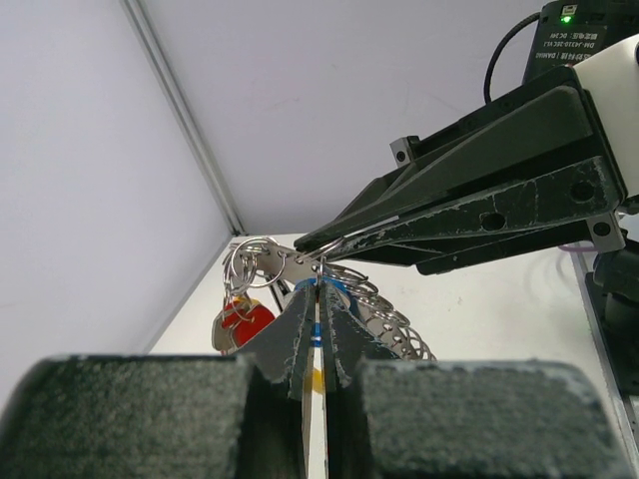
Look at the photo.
- Camera-to-point at x=281, y=362 range?
- 0.076 m.
- Can you tell if the point at x=29, y=98 is closer to the camera than the point at x=102, y=248?
- Yes.
- The point at x=102, y=248 is how far from the point at x=3, y=124?
- 0.229 m.
- How far from the camera would you say the point at x=500, y=94 is?
- 0.628 m.
- If you stretched a string from the point at x=281, y=362 straight to the point at x=29, y=98, how long would it be?
- 0.685 m.
- How much distance separates the camera from the point at x=74, y=180?
- 0.625 m.
- Tell me the distance from the viewpoint to the point at x=401, y=281.
- 0.682 m.
